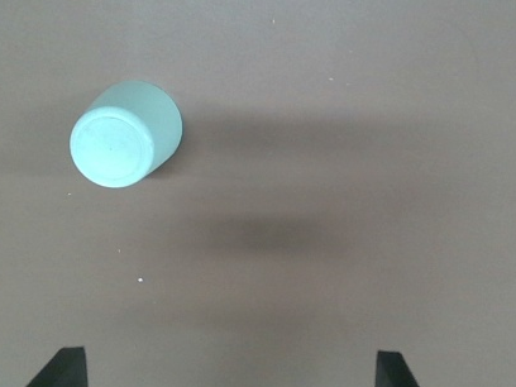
how much further does the gripper need to advance to be level with the light blue cup
Options: 8.0 centimetres | 17.1 centimetres | 36.9 centimetres | 3.7 centimetres
Answer: 17.1 centimetres
Relative to the TCP, is the light blue cup off to the right?
Options: Yes | No
Answer: No
In the end effector frame, what up/down move lines me up with the light blue cup?
Options: up 7.3 centimetres | down 7.3 centimetres
Answer: up 7.3 centimetres
